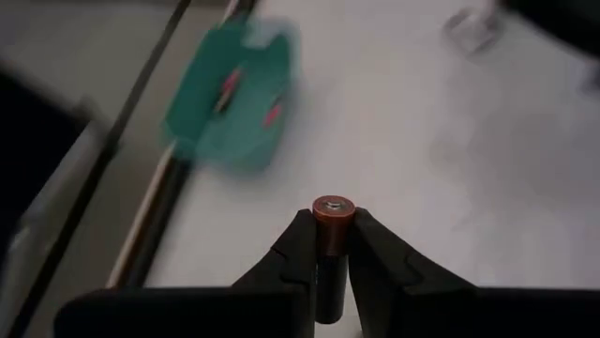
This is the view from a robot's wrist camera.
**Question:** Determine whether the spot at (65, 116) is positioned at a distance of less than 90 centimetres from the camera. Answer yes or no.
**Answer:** No

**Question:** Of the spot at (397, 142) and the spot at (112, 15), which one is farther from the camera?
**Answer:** The spot at (112, 15)

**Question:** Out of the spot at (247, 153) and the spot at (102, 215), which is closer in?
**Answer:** The spot at (247, 153)

